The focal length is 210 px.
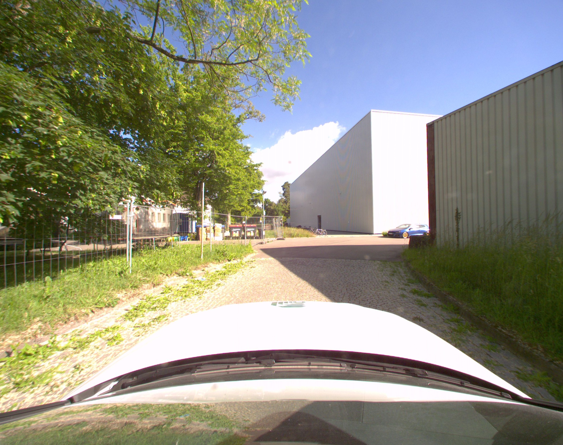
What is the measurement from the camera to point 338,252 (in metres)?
10.2

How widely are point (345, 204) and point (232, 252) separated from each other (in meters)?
25.5

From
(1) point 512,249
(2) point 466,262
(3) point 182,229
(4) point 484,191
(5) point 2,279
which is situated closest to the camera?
(1) point 512,249

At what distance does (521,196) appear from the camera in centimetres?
614

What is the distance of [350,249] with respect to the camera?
37.2ft

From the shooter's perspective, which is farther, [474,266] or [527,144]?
[527,144]

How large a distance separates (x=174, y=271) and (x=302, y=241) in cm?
1102

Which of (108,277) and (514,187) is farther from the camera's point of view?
(514,187)

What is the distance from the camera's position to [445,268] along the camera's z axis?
5.33 metres

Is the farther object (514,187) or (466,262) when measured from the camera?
(514,187)

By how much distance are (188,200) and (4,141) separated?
18.3 metres

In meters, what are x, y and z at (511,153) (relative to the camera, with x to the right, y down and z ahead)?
(6.82, -2.03, 6.37)

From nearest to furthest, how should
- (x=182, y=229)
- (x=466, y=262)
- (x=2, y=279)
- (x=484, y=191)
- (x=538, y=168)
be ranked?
(x=466, y=262) < (x=2, y=279) < (x=538, y=168) < (x=484, y=191) < (x=182, y=229)

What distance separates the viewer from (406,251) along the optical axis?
8.62m

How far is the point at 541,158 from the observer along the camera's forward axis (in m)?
5.72

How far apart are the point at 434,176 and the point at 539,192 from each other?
3.43 meters

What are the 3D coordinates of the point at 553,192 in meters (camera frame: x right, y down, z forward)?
(7.03, -0.75, 5.53)

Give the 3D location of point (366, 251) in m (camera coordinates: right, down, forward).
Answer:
(4.16, 1.52, 10.84)

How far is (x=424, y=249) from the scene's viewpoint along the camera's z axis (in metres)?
7.65

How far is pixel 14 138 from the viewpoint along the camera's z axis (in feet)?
9.19

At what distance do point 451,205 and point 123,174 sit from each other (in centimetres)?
1082

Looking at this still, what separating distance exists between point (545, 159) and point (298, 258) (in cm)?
772

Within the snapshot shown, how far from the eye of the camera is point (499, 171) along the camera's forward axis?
21.8ft
